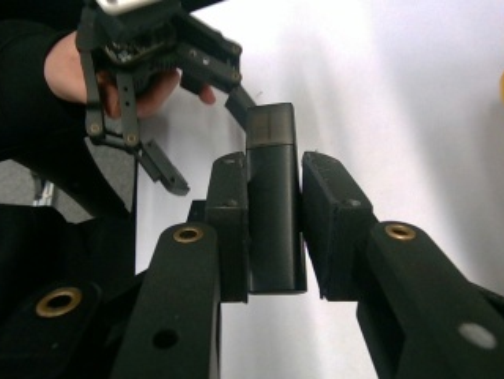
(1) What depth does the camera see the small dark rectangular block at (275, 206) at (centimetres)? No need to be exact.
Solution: 9 centimetres
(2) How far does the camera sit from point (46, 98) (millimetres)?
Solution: 281 millimetres
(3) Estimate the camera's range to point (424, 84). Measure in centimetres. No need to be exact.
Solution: 29 centimetres
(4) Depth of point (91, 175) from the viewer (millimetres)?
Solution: 469 millimetres
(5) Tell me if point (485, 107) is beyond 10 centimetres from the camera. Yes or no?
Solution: yes
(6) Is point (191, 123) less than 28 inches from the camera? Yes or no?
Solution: yes
